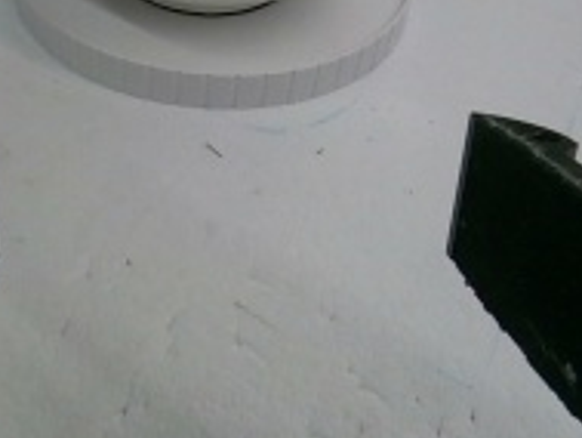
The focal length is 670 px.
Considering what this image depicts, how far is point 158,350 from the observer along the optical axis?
6.83 inches

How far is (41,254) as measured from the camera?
0.185m

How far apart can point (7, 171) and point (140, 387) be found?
85 millimetres

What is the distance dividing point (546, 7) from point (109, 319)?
23.7cm

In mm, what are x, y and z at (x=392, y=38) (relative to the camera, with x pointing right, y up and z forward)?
(38, 69, 266)

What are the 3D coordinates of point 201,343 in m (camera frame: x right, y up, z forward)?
(-0.024, -0.033, 0.177)

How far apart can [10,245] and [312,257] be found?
0.290 ft

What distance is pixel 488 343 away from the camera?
19.4 cm

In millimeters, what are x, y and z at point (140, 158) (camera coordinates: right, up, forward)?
(-49, 20, 214)

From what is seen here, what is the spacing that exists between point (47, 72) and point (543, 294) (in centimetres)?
19.3

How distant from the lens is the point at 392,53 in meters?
0.271

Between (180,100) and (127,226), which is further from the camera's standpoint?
(180,100)

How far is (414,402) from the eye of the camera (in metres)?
0.179

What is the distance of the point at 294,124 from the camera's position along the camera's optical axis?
9.31 inches

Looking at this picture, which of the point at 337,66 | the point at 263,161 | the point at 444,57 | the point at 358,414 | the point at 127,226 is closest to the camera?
the point at 358,414

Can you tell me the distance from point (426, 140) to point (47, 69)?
0.451ft

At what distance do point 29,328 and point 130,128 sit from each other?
0.081m

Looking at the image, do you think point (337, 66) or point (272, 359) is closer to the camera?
point (272, 359)

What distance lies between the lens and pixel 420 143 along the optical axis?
0.790 feet

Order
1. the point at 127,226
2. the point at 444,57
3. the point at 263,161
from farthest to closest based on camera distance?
the point at 444,57, the point at 263,161, the point at 127,226

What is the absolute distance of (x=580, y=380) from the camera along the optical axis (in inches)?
3.61

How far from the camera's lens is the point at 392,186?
225 millimetres

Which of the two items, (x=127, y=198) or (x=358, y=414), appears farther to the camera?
(x=127, y=198)
